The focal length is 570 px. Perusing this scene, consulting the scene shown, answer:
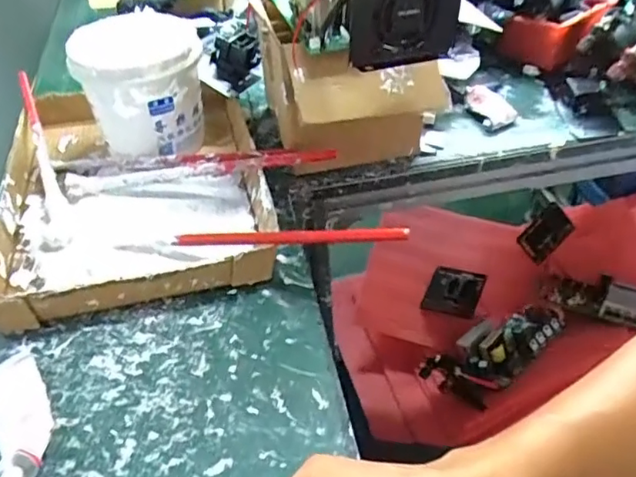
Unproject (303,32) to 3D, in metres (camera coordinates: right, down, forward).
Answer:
(-0.013, -0.186, 0.508)

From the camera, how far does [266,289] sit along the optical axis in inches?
18.84

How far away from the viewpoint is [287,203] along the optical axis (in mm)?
564

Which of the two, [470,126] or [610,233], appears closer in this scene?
[470,126]

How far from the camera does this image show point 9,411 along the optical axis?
0.40 metres

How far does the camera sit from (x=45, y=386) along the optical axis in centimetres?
41.2

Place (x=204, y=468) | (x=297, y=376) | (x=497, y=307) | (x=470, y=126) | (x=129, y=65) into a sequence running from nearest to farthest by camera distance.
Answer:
(x=204, y=468) → (x=297, y=376) → (x=129, y=65) → (x=470, y=126) → (x=497, y=307)

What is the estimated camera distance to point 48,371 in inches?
16.74

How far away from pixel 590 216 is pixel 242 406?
92.9cm

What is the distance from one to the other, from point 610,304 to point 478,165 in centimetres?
48.0

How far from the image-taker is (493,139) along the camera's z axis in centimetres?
61.6

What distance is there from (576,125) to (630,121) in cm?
6.1

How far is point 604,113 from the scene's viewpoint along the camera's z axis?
2.073 feet

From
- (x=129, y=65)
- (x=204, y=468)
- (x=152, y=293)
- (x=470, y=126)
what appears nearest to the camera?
(x=204, y=468)

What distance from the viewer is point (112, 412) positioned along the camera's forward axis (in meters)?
0.40

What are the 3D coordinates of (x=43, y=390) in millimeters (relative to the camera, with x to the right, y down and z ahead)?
(-196, 108, 409)

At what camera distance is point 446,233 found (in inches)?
42.65

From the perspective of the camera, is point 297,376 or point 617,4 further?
point 617,4

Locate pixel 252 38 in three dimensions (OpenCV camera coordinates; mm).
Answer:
(-80, -246, 694)

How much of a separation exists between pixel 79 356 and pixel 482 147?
43.9cm

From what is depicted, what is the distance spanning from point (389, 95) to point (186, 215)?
0.22 m

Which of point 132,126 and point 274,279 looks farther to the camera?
point 132,126

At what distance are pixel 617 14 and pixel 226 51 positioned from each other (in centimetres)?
44.8
